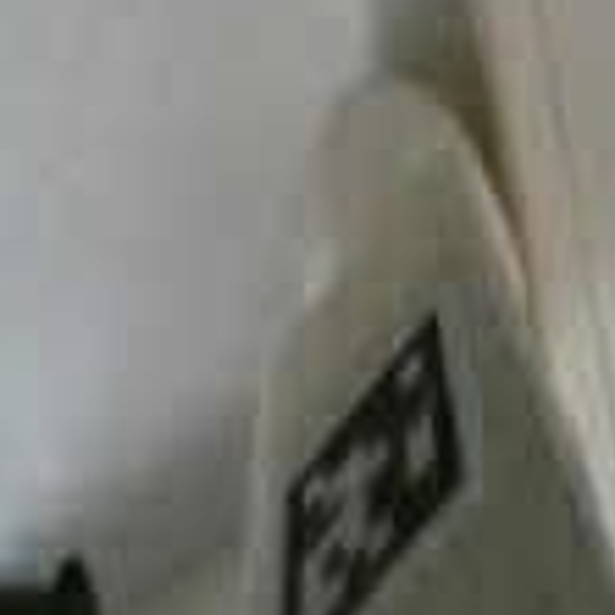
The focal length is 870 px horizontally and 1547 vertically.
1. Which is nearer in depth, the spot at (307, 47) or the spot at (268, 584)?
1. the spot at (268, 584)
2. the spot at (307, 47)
1.
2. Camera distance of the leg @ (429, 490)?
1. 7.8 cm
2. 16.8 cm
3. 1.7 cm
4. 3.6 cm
1.
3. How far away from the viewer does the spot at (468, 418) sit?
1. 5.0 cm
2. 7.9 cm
2.
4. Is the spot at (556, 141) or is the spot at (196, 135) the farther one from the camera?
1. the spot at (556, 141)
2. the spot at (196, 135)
2.
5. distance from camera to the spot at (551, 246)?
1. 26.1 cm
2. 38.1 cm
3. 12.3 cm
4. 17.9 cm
3.
